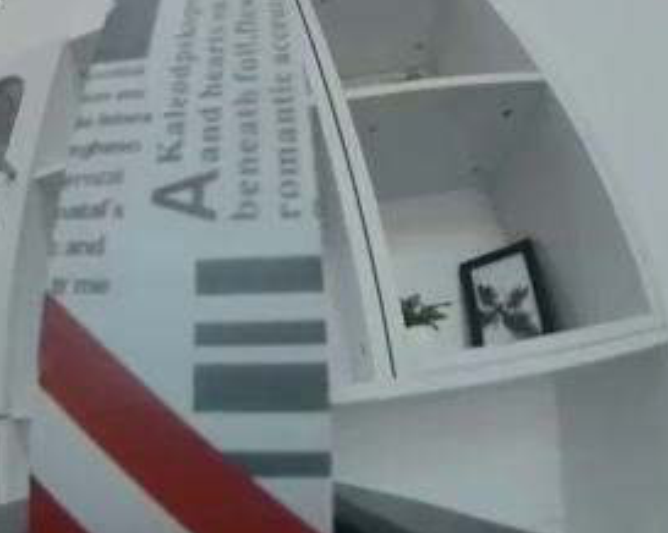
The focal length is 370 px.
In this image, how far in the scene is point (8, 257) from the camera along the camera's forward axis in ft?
1.085

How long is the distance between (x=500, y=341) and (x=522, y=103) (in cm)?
31.0

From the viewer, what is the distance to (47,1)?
1.260 m

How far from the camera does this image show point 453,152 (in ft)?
1.812

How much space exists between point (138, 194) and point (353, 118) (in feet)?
1.405

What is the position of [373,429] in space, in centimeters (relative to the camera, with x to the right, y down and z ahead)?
(6.4, 23.2, 51.7)

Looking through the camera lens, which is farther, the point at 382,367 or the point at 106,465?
the point at 382,367

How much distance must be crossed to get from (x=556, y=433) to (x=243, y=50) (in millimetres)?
626

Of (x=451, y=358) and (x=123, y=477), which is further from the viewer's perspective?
(x=451, y=358)

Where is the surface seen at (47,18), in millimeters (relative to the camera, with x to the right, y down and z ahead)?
(-1180, -1175, 1170)

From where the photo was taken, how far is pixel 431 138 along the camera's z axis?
1.679ft

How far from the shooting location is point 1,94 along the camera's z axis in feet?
1.499

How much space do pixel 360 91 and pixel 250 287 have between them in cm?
41.9

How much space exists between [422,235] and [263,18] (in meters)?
0.564

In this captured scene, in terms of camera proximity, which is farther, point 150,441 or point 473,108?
point 473,108

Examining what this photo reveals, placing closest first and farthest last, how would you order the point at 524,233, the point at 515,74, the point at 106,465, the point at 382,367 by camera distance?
the point at 106,465 → the point at 382,367 → the point at 515,74 → the point at 524,233

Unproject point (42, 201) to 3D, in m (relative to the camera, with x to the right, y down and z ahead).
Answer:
(-0.391, -0.101, 0.403)

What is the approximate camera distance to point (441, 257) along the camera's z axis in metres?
0.609

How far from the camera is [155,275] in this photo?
0.056 m

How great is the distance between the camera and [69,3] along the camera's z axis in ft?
3.860

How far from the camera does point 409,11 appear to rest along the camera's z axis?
24.85 inches

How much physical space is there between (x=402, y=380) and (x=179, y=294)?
0.279 meters

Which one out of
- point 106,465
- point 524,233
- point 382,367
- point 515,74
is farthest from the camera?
point 524,233
